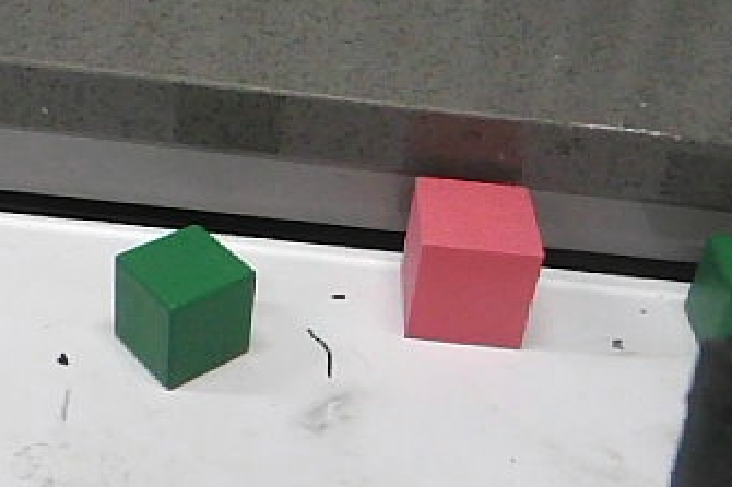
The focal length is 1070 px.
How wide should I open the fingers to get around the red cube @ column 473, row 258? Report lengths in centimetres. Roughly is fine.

6

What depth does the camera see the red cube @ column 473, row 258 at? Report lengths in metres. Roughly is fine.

0.51

